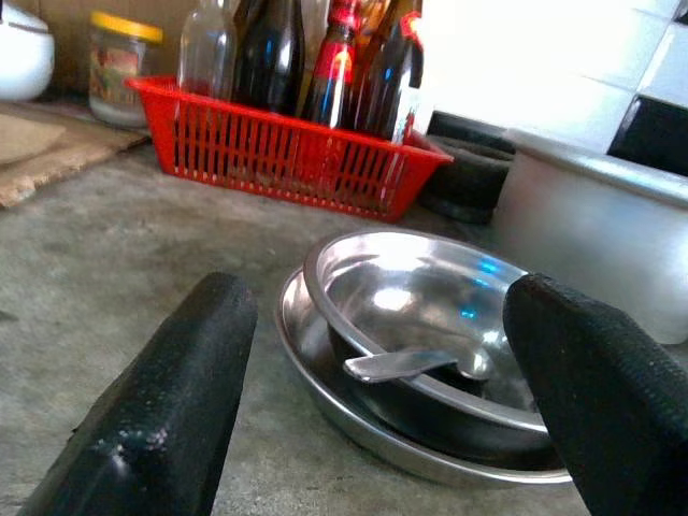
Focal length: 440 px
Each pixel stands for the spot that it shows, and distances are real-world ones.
What's the straight distance from pixel (x=208, y=357) over to pixel (x=49, y=358)? A rough figure will do.

~16 cm

Point to a spoon, then give the depth in cm.

(x=415, y=362), 15 cm

What distance is there between pixel (x=304, y=111) and pixel (x=464, y=57)? A rough figure will do.

They're about 31 cm apart.

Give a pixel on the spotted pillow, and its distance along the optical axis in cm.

I don't see any spotted pillow in this image.

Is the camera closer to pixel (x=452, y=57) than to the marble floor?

I can't find the marble floor in this picture.

